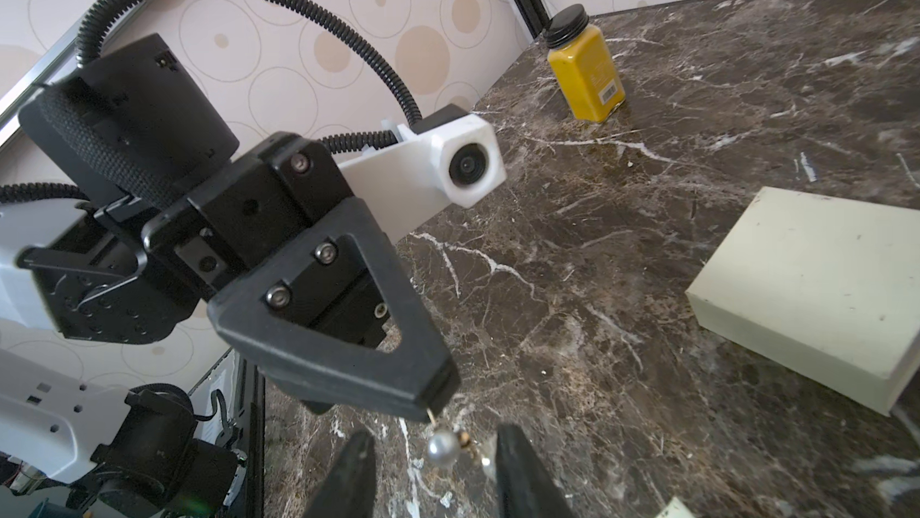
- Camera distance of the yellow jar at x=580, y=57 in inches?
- around 14.0 inches
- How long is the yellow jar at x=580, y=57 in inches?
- around 4.3 inches
